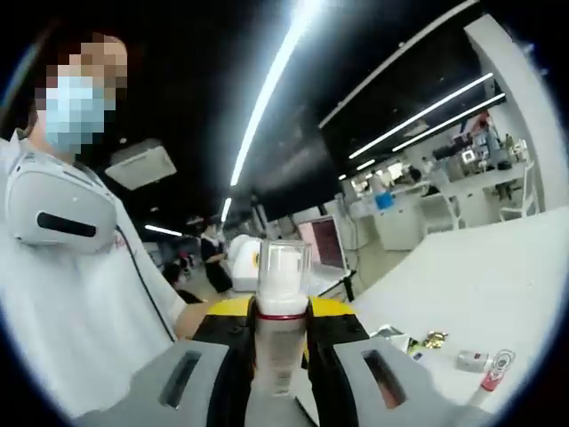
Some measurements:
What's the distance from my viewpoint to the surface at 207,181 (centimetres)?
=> 377.8
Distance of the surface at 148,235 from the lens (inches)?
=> 169.9
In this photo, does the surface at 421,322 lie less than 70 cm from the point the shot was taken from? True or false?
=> true
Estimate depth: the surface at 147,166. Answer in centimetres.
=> 210.1
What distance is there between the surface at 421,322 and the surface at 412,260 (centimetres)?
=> 49.9
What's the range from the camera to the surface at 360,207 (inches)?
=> 133.1
